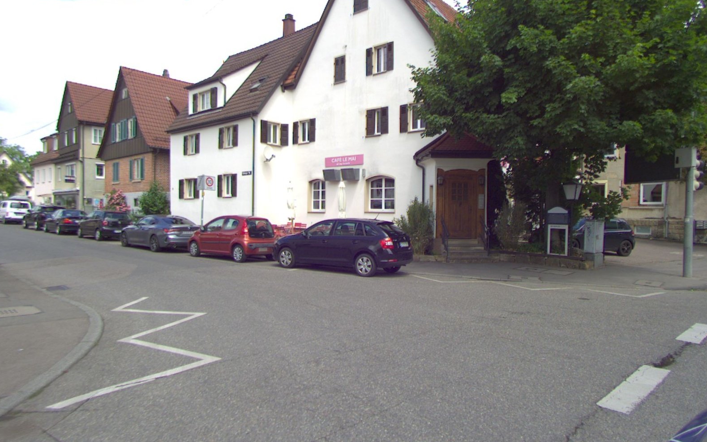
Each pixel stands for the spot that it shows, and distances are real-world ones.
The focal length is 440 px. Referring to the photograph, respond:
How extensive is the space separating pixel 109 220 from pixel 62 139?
24.8 meters

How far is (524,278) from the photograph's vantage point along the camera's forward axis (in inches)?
457

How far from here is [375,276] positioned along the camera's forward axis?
1105cm

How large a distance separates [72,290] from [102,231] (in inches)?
516

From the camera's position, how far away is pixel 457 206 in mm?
15982

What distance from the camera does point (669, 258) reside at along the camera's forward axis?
17009 mm

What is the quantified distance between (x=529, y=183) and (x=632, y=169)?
310 centimetres

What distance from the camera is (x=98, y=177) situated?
3771cm

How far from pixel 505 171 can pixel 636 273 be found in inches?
228

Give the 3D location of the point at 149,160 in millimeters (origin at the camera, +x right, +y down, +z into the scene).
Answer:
(-13181, -3780, 27985)

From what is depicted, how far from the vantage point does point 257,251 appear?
13942 mm

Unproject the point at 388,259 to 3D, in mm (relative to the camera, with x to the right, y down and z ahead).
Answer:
(855, 908, 11101)

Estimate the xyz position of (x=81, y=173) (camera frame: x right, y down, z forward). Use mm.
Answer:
(-23268, -3929, 36653)

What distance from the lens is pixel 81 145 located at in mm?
36661

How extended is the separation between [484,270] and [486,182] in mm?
4294

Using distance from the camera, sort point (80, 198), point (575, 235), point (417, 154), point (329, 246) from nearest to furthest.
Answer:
point (329, 246) → point (575, 235) → point (417, 154) → point (80, 198)

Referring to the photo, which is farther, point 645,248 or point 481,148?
point 645,248

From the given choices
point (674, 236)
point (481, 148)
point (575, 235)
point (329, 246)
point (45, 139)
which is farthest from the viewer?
point (45, 139)

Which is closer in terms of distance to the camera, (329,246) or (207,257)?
(329,246)

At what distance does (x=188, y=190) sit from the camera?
25.0 meters

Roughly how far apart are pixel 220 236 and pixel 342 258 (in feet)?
15.8

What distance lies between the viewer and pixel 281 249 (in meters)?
12.8
